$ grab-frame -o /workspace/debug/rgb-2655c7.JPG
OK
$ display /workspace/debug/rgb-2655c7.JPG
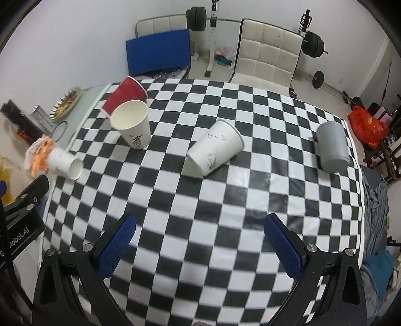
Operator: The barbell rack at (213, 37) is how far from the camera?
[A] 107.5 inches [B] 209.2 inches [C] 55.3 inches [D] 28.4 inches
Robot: [C]
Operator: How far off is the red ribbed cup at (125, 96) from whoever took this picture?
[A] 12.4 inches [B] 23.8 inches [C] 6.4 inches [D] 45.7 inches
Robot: [A]
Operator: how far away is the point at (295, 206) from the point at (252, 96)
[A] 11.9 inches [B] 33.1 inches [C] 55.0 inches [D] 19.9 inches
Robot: [A]
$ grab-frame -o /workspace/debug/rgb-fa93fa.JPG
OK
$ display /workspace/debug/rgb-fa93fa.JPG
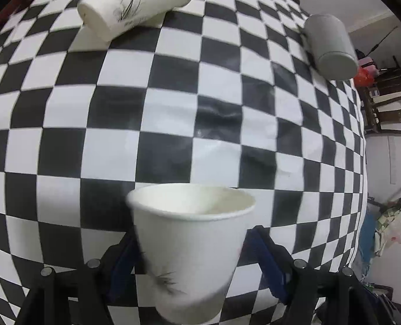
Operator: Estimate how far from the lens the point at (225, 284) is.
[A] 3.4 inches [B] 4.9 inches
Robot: [A]
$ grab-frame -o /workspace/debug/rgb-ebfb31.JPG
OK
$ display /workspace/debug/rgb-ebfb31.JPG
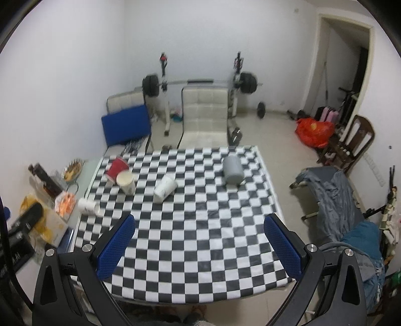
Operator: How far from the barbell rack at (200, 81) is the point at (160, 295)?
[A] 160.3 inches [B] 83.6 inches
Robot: [B]
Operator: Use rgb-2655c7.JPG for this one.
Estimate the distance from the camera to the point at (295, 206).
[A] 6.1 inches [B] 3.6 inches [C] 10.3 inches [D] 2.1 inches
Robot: [C]
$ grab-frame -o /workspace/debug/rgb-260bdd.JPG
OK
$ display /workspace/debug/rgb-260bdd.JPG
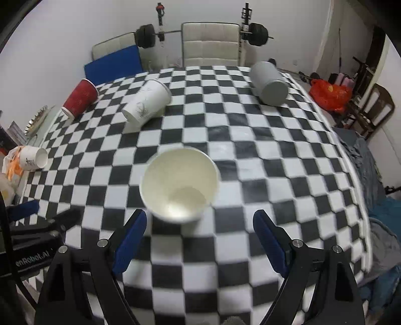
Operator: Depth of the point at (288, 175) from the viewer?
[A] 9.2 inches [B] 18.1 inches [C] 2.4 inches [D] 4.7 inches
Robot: [A]
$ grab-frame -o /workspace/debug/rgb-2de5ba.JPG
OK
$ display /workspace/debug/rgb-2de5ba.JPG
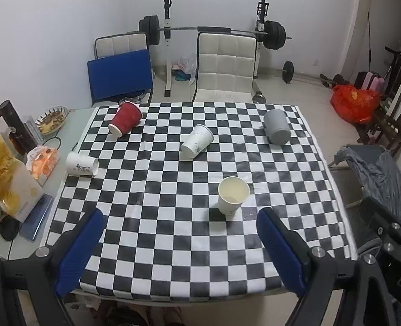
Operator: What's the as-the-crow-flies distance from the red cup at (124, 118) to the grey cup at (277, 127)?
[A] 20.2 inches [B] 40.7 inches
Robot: [A]
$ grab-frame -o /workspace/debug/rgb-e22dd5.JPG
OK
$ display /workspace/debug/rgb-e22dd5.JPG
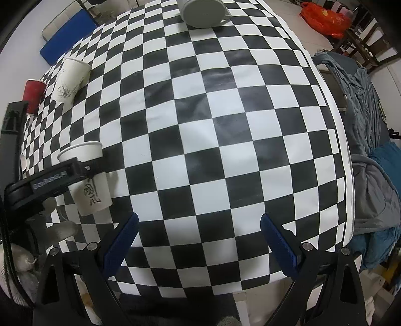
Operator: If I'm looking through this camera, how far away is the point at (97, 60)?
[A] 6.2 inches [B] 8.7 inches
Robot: [B]
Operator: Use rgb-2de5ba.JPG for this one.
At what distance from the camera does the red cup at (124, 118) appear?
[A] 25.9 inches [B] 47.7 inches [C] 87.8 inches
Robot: [A]
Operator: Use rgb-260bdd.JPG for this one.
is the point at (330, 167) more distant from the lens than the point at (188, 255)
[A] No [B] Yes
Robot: [B]
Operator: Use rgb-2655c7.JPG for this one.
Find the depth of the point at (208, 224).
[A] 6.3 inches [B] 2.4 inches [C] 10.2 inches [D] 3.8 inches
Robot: [C]
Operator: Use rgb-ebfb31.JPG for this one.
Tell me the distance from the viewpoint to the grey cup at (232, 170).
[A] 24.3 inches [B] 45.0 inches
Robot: [A]
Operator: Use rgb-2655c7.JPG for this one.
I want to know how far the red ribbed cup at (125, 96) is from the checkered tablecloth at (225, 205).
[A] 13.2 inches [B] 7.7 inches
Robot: [A]
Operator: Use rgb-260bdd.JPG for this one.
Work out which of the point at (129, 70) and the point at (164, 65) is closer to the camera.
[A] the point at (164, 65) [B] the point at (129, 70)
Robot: [B]
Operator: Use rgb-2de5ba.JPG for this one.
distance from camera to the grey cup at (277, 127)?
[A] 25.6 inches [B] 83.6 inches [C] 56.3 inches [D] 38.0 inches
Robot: [A]
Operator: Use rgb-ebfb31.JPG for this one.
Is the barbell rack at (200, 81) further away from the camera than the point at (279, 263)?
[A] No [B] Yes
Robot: [B]
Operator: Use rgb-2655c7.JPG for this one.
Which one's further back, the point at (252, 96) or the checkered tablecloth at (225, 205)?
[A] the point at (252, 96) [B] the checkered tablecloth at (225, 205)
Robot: [A]
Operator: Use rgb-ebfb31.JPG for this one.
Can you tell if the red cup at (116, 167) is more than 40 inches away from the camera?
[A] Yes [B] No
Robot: [B]
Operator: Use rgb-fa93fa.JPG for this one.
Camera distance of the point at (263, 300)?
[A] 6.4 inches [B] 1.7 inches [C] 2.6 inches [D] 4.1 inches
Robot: [A]
